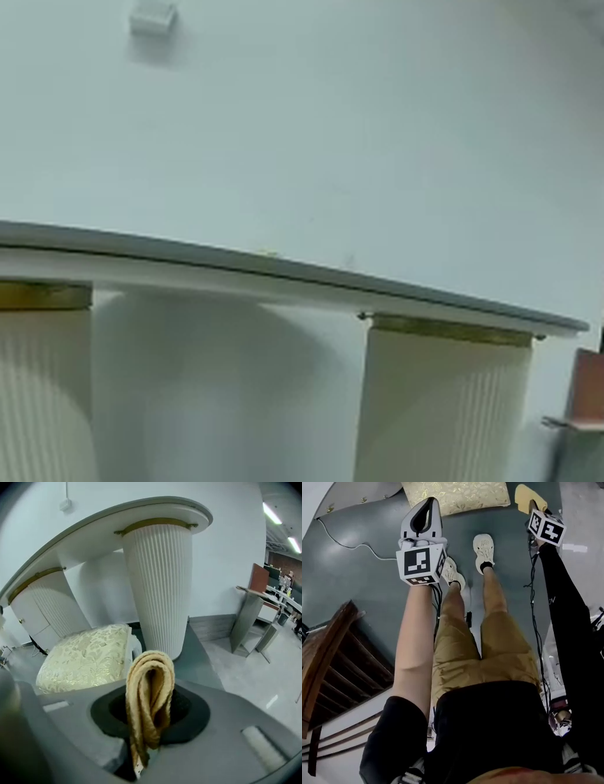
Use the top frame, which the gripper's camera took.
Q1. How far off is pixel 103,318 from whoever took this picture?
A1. It's 25.9in away.

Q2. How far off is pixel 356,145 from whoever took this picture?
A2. It's 35.1in away.

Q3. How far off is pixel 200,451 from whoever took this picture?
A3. It's 26.0in away.

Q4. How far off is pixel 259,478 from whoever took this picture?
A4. It's 26.9in away.

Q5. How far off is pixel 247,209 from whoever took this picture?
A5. It's 30.6in away.

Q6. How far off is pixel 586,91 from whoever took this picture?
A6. It's 55.0in away.

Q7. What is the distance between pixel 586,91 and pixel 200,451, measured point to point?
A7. 81.8in

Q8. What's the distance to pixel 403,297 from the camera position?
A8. It's 11.6in away.

